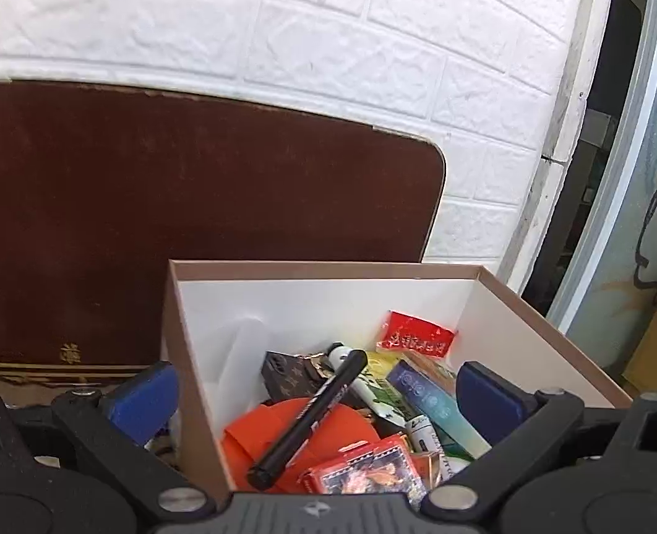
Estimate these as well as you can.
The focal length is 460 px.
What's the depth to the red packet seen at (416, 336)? Relative to the camera, the red packet seen at (416, 336) sits at a depth of 44.1 cm.
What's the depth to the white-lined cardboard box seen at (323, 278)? Relative to the camera, the white-lined cardboard box seen at (323, 278) sits at a depth of 36.2 cm.
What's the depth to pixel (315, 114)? Relative to the camera, pixel (315, 114) sits at a depth of 33.0 cm.
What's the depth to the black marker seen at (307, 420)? Relative to the camera, the black marker seen at (307, 420) sits at a depth of 25.8 cm.
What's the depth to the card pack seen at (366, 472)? Relative to the camera, the card pack seen at (366, 472) sits at a depth of 22.1 cm.
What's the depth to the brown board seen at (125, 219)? Relative to the camera, the brown board seen at (125, 219) sits at a depth of 30.2 cm.
